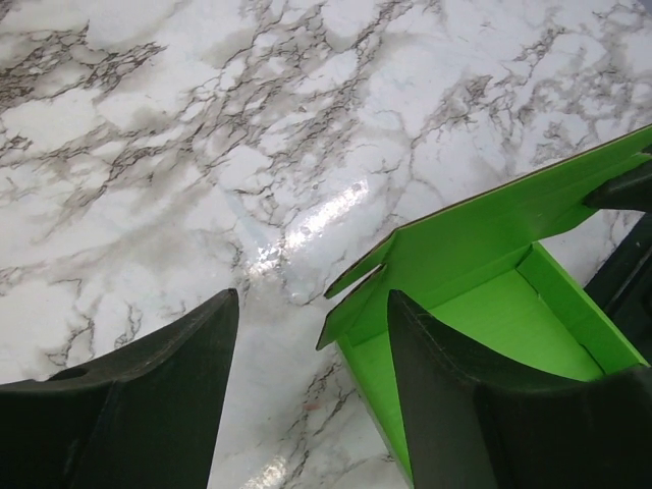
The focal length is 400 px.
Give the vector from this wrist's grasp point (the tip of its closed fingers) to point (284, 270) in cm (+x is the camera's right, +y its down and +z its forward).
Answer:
(-2.5, -0.4, 14.0)

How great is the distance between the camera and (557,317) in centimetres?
24.4

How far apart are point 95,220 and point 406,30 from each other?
328 mm

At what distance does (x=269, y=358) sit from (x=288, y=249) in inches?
3.09

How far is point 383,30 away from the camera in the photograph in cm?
38.0

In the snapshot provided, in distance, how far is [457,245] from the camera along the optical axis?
6.53 inches

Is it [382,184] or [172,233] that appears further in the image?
[382,184]

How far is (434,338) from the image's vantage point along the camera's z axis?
9.5cm

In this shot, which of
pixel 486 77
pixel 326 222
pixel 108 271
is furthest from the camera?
pixel 486 77

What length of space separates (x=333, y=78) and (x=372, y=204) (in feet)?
0.393

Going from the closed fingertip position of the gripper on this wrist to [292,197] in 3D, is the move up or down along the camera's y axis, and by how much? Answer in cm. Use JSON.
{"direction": "up", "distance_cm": 5.9}

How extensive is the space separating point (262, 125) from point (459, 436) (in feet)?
0.960

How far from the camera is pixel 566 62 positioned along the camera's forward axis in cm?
43.8

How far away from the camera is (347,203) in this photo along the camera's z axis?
1.043 feet

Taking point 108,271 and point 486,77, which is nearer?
point 108,271

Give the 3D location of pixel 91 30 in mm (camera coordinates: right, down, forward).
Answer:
(-182, -168, 302)

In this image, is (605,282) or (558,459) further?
(605,282)

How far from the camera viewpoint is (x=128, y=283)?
0.851 feet

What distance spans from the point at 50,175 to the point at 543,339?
33.3 cm

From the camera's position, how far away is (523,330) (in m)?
0.237

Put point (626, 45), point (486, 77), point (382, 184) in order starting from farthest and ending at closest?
point (626, 45) → point (486, 77) → point (382, 184)

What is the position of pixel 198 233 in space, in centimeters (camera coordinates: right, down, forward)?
(-9.2, -1.1, 28.0)

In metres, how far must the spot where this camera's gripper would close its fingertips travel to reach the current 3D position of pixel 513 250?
0.123

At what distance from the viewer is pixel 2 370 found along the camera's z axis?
22.9cm

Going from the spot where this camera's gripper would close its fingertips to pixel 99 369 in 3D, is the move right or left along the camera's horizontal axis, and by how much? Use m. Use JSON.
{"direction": "left", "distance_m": 0.038}

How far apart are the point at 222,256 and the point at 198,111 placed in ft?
0.384

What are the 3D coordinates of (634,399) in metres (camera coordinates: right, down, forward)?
(0.026, 0.013, 0.033)
